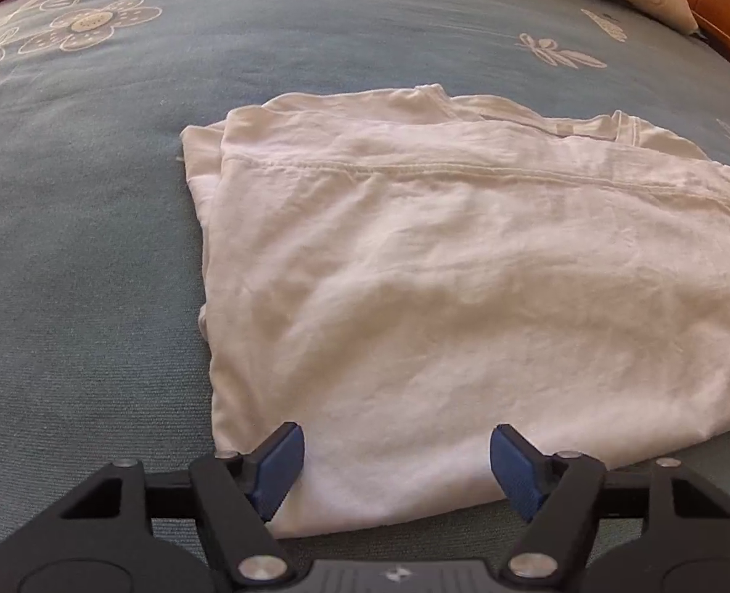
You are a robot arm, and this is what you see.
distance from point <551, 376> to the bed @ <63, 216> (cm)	26.6
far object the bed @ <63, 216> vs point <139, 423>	bed @ <63, 216>
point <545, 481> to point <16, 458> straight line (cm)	19.8
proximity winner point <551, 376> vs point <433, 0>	point <551, 376>
